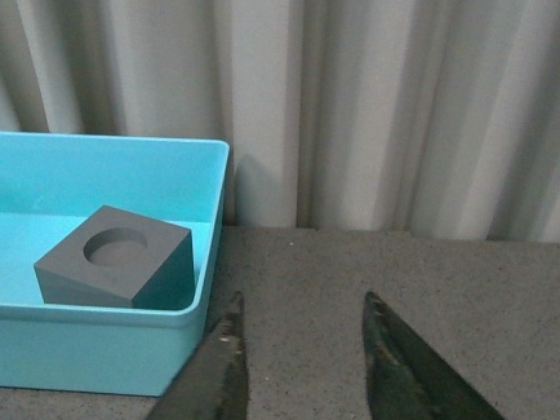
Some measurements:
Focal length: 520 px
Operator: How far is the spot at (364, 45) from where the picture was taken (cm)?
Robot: 47.7
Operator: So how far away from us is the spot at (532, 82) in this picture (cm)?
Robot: 48.2
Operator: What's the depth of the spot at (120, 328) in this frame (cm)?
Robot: 33.3
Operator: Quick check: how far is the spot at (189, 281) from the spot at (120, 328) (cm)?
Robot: 11.5
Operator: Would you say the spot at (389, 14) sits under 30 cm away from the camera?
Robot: no
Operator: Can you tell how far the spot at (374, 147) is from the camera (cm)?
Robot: 52.8
